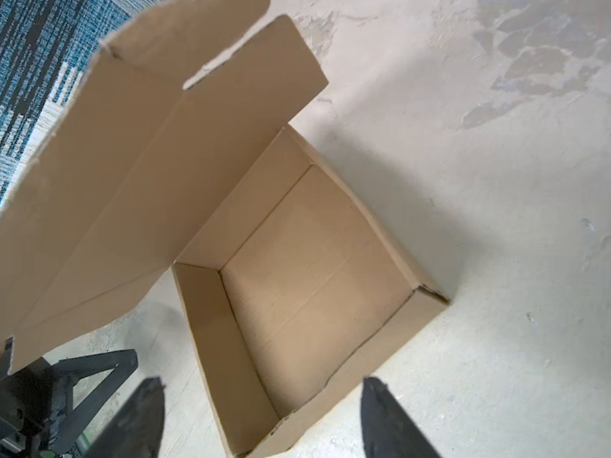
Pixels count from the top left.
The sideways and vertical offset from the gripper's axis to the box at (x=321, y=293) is 4.8 cm right and 9.6 cm down.
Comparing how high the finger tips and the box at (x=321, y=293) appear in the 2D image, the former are lower.
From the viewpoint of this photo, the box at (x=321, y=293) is 27.3 cm away.
